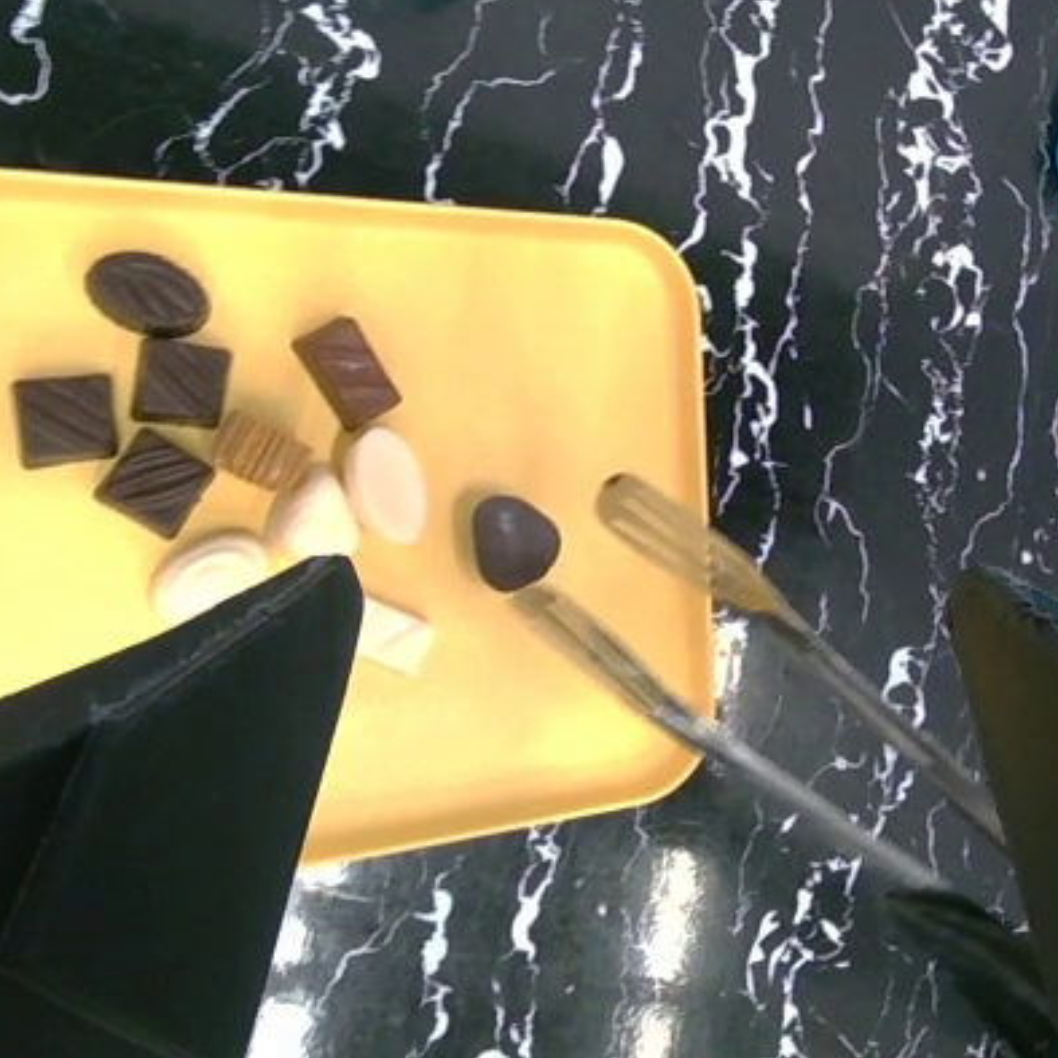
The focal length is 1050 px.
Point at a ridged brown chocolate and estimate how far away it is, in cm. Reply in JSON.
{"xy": [135, 288], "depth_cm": 31.8}
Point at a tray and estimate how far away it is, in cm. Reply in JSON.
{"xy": [535, 337], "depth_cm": 39.2}
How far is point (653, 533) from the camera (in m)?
0.41
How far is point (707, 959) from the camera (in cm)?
41.9
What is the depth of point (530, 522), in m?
0.37
